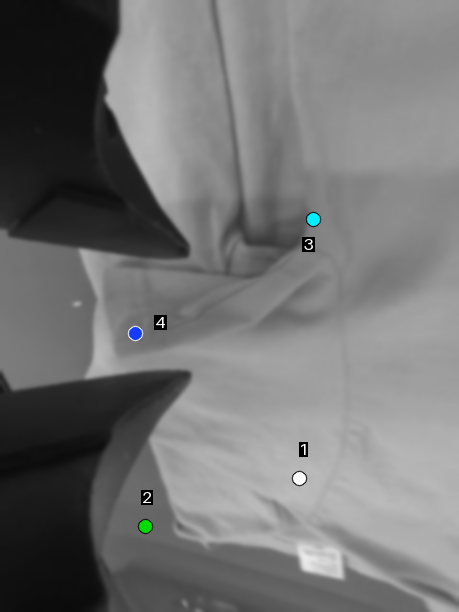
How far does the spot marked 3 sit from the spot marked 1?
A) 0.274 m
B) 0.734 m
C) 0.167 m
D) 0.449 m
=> C
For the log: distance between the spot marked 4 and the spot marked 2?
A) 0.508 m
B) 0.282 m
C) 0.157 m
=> B
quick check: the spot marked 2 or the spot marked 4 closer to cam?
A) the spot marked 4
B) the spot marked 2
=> A
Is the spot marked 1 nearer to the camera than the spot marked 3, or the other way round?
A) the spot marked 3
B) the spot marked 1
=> A
